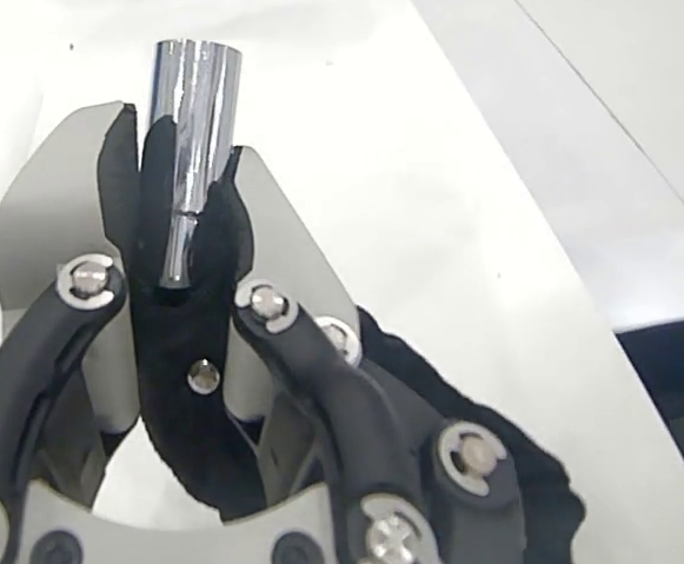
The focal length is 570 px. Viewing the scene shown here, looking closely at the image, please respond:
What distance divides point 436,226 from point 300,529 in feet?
1.153

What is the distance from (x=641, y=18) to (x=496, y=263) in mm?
1732

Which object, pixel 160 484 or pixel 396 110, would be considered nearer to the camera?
pixel 160 484

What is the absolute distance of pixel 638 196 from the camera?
1.333 m

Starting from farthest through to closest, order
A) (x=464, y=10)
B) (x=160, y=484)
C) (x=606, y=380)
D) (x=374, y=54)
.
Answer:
1. (x=464, y=10)
2. (x=374, y=54)
3. (x=606, y=380)
4. (x=160, y=484)

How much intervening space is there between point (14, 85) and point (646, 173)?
1336 mm

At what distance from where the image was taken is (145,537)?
64 millimetres

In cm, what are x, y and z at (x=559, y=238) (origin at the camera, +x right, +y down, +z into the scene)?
(42.0, -9.2, 124.8)

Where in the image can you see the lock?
[196, 118]

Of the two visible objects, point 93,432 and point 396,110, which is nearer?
point 93,432

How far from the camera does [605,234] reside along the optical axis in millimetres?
1263

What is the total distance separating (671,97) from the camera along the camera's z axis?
1.541 m

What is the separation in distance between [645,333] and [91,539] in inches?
28.19

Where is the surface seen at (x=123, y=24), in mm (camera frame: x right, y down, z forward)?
(-225, -271, 535)

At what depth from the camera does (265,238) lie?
0.104 m

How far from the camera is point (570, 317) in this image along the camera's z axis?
0.377m

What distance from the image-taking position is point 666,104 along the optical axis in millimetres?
1523

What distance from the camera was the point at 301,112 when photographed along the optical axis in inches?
18.55
